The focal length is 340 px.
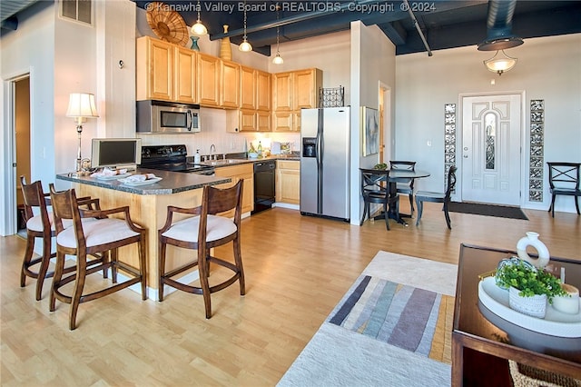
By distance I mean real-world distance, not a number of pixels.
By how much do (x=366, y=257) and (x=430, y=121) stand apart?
4465 millimetres

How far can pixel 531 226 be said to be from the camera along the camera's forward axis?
500 cm

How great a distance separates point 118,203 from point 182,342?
4.83 feet

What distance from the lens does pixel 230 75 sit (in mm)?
5383

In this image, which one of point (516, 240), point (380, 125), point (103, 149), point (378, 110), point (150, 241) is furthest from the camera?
point (380, 125)

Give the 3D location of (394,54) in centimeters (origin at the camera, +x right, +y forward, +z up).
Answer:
(210, 695, 282)

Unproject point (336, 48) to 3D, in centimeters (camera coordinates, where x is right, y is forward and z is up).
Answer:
(85, 633, 267)

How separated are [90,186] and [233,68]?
9.97ft

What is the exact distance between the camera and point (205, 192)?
239 centimetres

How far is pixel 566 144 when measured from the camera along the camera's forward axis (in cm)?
589

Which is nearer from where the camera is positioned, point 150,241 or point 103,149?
point 150,241

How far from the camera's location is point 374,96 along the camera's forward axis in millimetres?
5633

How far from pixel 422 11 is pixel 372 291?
4.02 meters

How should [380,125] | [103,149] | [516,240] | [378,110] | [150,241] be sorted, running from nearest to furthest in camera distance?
[150,241]
[103,149]
[516,240]
[378,110]
[380,125]

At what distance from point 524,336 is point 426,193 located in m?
3.95

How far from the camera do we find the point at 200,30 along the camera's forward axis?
11.9 ft

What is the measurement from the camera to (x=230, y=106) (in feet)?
17.9

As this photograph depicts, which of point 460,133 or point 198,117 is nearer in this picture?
point 198,117

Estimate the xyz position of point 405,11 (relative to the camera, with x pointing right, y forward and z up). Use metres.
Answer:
(1.52, 4.55, 2.41)

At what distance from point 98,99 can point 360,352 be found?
378cm

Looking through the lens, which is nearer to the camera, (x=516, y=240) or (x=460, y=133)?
(x=516, y=240)

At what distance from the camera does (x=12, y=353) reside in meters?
2.01

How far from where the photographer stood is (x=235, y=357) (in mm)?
2000
